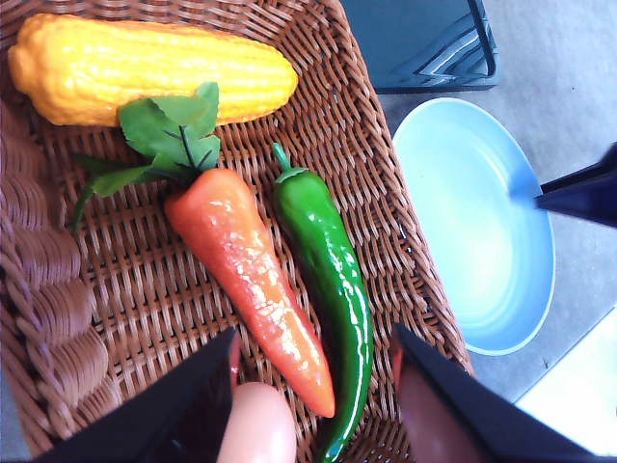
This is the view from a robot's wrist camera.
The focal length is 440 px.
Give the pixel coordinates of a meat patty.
I don't see a meat patty.

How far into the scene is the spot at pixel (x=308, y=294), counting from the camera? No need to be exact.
about 0.26 m

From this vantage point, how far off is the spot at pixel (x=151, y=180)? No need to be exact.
about 0.21 m

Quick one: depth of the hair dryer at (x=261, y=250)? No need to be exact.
I can't see the hair dryer here.

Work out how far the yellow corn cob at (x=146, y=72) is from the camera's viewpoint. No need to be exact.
about 0.18 m

